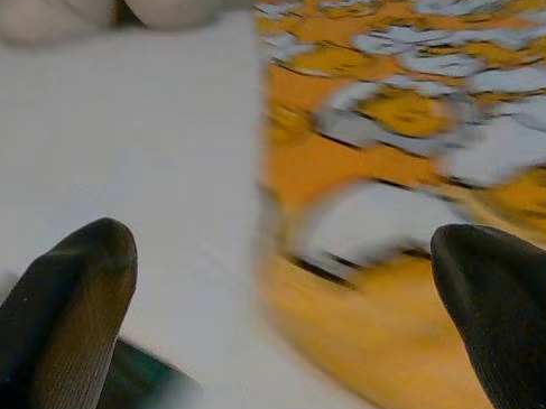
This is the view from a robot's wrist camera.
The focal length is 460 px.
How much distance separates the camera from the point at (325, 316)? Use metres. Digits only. 0.270
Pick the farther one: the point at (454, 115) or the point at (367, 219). point at (454, 115)
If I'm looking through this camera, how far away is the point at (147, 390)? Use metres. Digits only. 0.245
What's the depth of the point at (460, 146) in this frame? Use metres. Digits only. 0.439
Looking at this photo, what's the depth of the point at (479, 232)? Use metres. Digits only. 0.094
